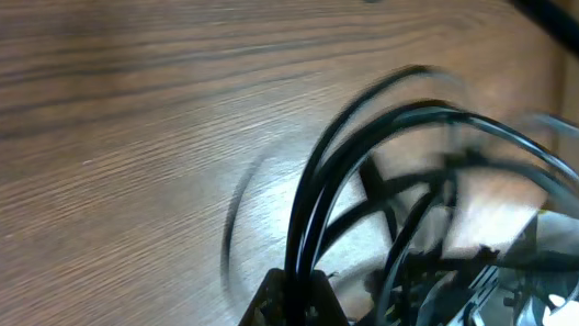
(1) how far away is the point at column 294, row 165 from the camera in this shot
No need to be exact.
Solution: 25 cm
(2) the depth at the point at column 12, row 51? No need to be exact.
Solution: 15 cm
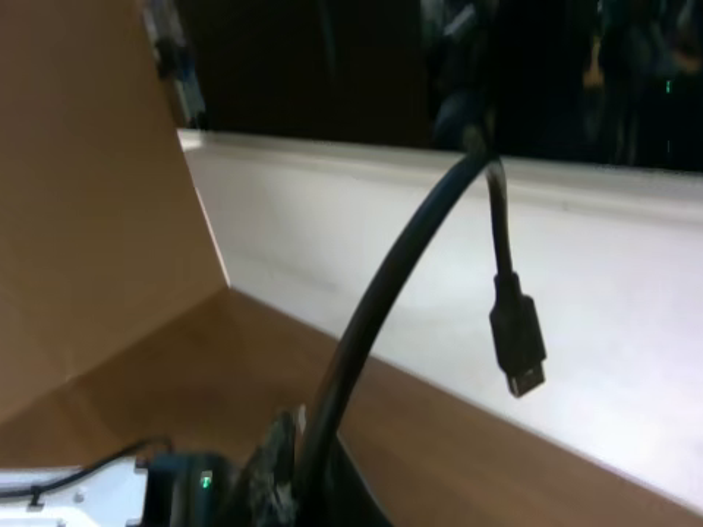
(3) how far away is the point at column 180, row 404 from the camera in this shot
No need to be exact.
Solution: 85 cm
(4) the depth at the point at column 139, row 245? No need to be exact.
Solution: 99 cm
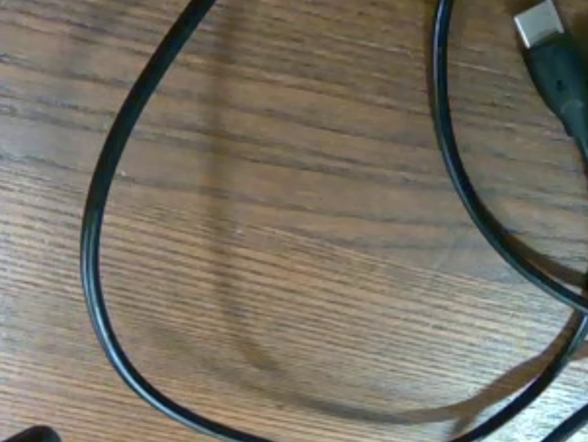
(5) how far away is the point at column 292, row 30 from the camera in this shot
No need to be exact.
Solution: 13 cm
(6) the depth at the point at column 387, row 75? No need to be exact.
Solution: 13 cm
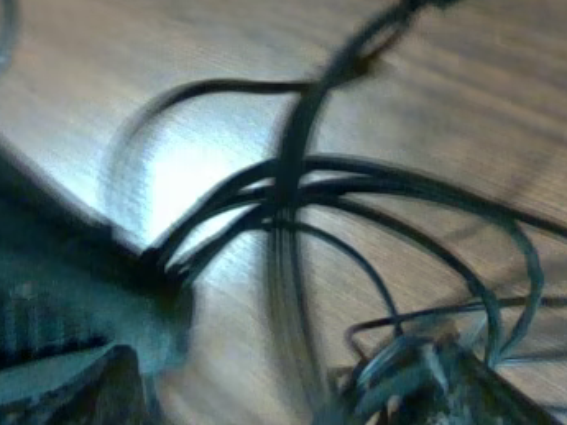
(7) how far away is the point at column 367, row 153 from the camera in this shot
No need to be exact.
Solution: 26 cm
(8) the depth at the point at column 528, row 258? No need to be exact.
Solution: 22 cm
